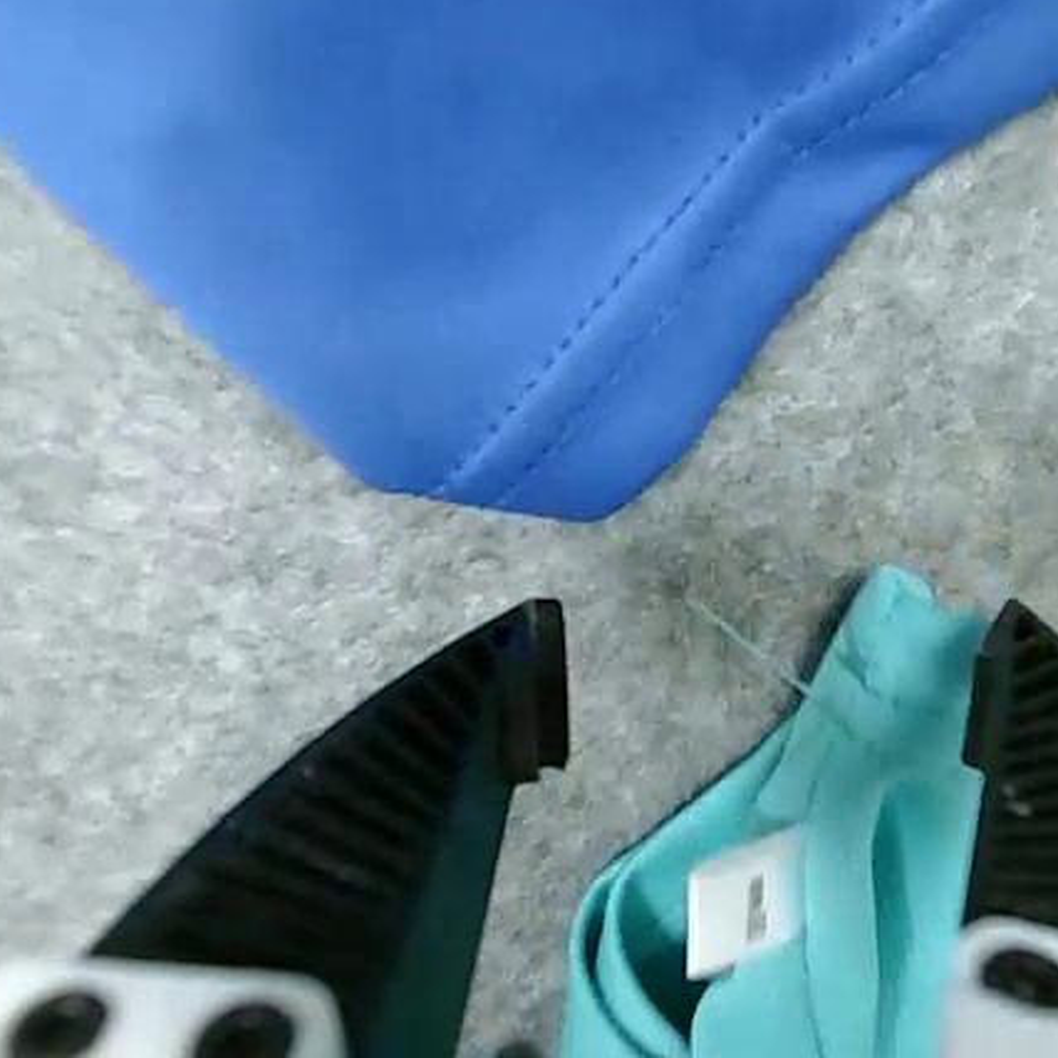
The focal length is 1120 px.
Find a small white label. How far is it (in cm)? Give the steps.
Position in the image: (744, 905)
Endpoints: (687, 904), (799, 904)
Apparent size = 799 - 687 = 112 px
True size ~ 1.5 cm
Depth = focal length * true size / apparent size = 1120 * 1.5 / 112 = 15.0 cm
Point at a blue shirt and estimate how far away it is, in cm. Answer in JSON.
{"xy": [467, 117], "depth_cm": 10.0}
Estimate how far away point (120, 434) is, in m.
0.130
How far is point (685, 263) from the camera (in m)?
0.112
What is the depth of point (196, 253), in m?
0.104
